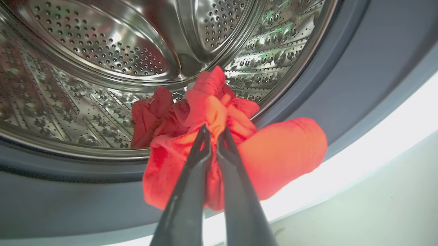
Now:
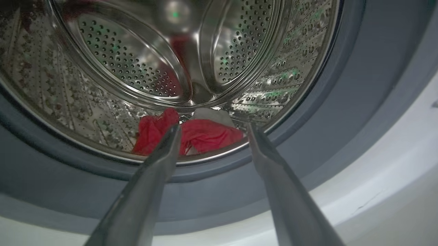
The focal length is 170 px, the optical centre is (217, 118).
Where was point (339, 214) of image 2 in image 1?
[346, 174]
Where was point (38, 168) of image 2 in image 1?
[36, 197]
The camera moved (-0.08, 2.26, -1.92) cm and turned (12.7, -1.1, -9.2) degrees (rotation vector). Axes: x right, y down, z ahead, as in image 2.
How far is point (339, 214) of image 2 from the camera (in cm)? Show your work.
Match in image 1: (346, 174)
Lens distortion: small
Without the rotation = (346, 174) rotated by (-12.7, 1.1, 9.2) degrees = (352, 245)
Shift in y = 245 − 214 = 31 px
Pixels from centre = 245 − 118 = 127 px
Depth = (focal length × move down − pixels from centre × move ahead) ÷ shift = (170 × 2.26 − 127 × (-1.92)) ÷ 31 = (384.2 − (-243.84)) ÷ 31 = 628.04 ÷ 31 = 20.3 cm
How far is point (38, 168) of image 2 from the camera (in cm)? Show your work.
Match in image 1: (36, 197)
Lens distortion: too large to triangulate
Estimated depth ≈ 12.8 cm
